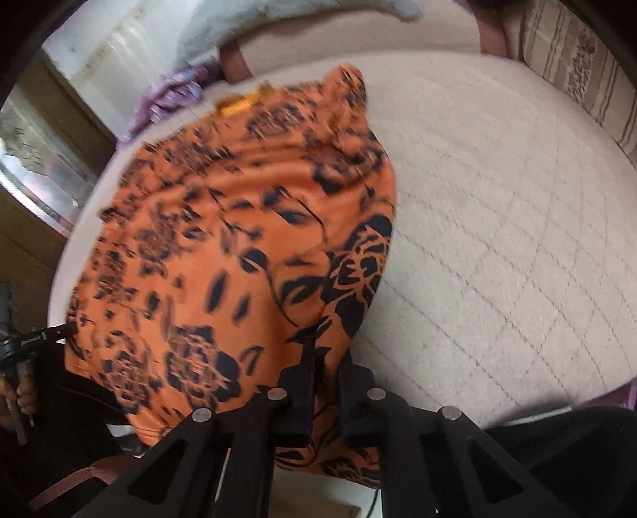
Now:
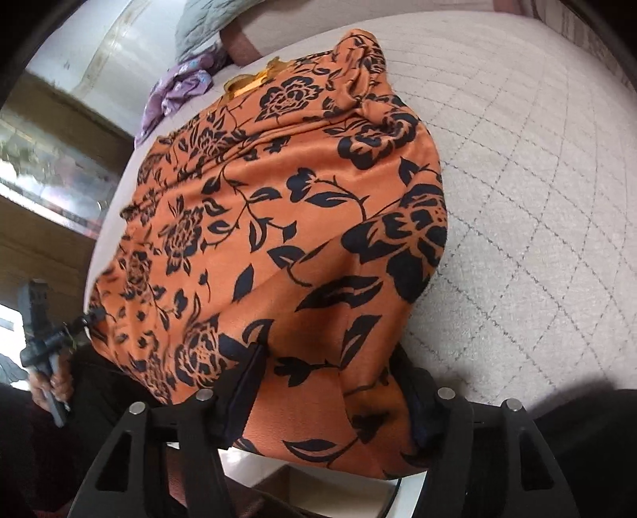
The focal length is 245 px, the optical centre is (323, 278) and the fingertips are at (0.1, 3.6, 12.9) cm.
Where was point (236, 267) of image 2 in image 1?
[208, 271]
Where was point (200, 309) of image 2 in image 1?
[171, 310]
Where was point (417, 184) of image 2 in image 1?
[374, 214]
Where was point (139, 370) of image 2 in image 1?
[105, 370]
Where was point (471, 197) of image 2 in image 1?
[427, 223]
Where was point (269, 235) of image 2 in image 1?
[241, 244]
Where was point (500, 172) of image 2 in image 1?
[455, 202]
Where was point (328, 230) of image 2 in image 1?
[293, 245]
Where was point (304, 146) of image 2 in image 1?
[281, 166]
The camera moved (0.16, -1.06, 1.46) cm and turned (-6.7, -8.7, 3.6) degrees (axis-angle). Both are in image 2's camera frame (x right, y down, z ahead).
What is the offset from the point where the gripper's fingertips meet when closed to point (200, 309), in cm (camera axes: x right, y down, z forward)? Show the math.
In image 1: (171, 310)
Lens distortion: too large to triangulate
Depth ≈ 17.2 cm
Right of the camera ≈ -9.6 cm
Down from the camera ≈ 2.4 cm
From the fingertips = (right, down, depth) − fingertips = (-9.6, 2.4, 17.2) − (0.1, 3.6, 12.9) = (-9.7, -1.2, 4.3) cm
Is that point where the fingertips would close? no
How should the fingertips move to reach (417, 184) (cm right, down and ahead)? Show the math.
In image 1: (374, 214)
Lens distortion: too large to triangulate
Depth ≈ 12.4 cm
Right of the camera ≈ 5.3 cm
Down from the camera ≈ -5.3 cm
From the fingertips = (right, down, depth) − fingertips = (5.3, -5.3, 12.4) − (0.1, 3.6, 12.9) = (5.2, -8.9, -0.5) cm
Is that point where the fingertips would close? no
